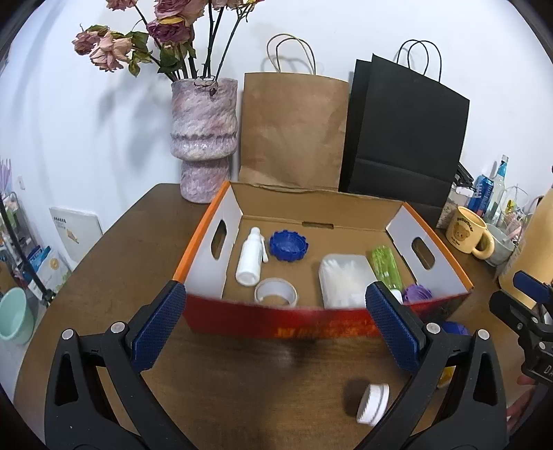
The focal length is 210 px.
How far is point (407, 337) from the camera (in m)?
0.06
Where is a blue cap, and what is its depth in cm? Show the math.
Pixel: (287, 245)
Opposite edges: (269, 243), (307, 248)
Size in the image = √((307 - 269)² + (248 - 243)²) = 38 px
Actual size ≈ 5.3 cm
Distance = focal length × actual size / size in the image = 210 × 5.3 / 38 = 29.3 cm
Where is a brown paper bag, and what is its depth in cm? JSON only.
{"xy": [294, 116], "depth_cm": 35.8}
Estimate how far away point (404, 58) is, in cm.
30.8
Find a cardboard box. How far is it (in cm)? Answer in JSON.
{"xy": [337, 222], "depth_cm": 37.3}
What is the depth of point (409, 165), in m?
0.34
